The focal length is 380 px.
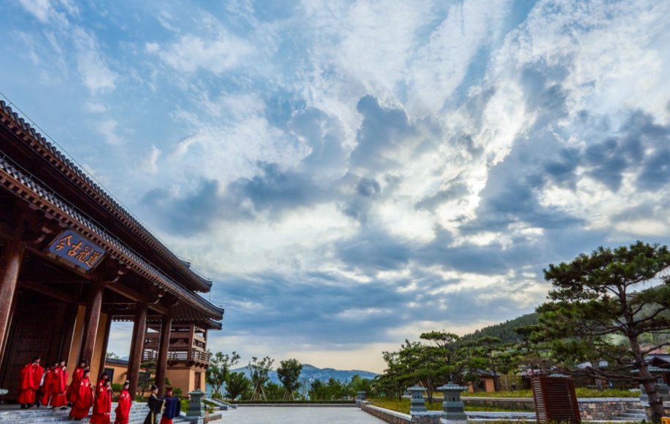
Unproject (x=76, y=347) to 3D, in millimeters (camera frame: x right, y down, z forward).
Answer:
(-10741, 5609, 15347)

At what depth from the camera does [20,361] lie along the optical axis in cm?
1324

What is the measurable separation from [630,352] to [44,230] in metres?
13.5

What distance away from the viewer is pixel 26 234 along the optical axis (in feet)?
31.0

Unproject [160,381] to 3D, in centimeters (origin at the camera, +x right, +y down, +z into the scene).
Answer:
(-807, 781, 1713)

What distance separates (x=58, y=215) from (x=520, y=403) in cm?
1890

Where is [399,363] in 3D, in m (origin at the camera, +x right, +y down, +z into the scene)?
(4.17, 9.85, 24.65)

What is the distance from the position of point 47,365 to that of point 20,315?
213cm

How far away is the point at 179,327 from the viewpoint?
98.9ft

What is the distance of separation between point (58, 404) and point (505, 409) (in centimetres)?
1642

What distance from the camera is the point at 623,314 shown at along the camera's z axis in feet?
25.5

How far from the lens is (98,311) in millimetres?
12567

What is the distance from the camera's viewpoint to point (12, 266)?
895 cm

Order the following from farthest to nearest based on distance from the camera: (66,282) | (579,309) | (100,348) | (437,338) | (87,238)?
(437,338) > (100,348) > (66,282) > (87,238) > (579,309)

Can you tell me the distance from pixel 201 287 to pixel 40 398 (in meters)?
11.1

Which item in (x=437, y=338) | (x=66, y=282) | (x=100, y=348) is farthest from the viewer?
(x=437, y=338)

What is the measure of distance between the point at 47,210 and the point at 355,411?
22129 mm

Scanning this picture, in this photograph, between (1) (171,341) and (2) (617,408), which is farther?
(1) (171,341)

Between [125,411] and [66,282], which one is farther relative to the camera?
[66,282]

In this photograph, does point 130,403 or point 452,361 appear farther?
point 452,361

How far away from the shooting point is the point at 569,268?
830 cm

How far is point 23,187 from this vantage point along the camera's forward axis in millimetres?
7718

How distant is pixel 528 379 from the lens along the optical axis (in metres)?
27.4
